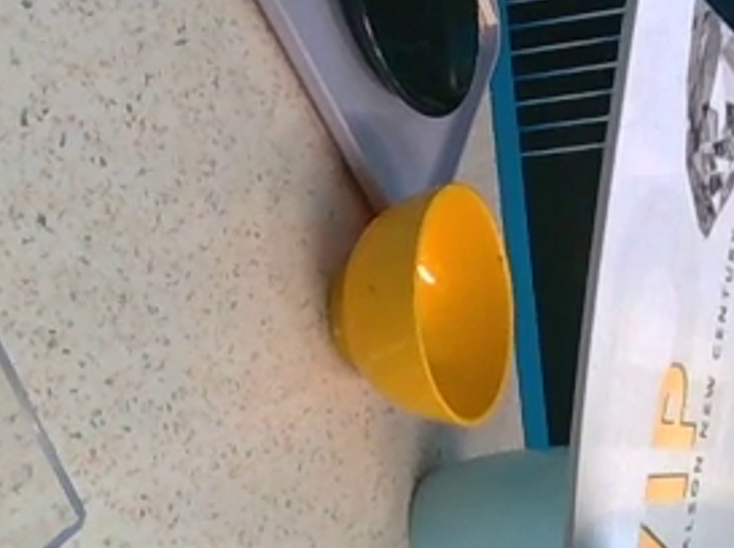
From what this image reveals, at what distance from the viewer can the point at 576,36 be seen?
733mm

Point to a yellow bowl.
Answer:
(434, 299)

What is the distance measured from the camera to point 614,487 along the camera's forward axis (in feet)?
0.297

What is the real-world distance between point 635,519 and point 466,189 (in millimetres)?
396

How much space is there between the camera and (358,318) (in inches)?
18.27

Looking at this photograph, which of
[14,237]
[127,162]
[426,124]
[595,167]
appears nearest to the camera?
[14,237]

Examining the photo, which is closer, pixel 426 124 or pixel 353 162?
pixel 353 162

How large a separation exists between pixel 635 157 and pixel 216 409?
1.117 feet

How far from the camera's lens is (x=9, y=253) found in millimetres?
334

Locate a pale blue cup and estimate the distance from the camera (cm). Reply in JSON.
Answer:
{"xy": [487, 533], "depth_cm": 51.2}

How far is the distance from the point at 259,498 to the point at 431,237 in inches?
5.72

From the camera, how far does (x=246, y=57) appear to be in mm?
448

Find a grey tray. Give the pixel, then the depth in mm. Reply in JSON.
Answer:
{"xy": [323, 41], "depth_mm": 492}

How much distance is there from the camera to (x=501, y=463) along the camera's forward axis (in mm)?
534

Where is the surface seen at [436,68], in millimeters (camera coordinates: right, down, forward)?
(39, -111, 567)

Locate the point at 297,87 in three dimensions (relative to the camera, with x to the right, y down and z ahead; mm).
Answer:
(-30, -84, 482)

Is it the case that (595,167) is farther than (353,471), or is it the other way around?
(595,167)

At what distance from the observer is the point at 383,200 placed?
52.4 centimetres

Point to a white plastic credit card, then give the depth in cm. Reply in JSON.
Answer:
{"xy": [673, 286], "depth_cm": 9.8}

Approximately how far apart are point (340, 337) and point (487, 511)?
116 mm

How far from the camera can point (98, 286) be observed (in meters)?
0.365
